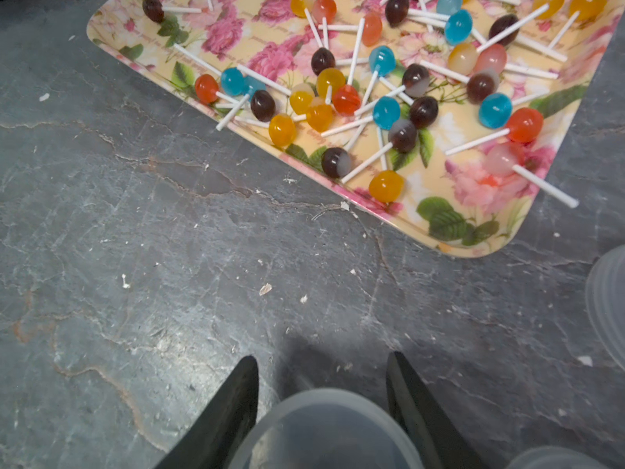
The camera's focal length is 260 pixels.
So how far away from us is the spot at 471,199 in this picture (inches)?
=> 4.8 inches.
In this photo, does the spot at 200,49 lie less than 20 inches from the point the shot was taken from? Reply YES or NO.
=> YES.
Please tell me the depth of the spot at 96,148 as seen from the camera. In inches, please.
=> 6.8 inches.
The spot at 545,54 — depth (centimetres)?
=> 13.9 centimetres.
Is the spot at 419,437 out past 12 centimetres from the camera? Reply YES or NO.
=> NO.
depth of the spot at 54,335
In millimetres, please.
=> 136 millimetres.
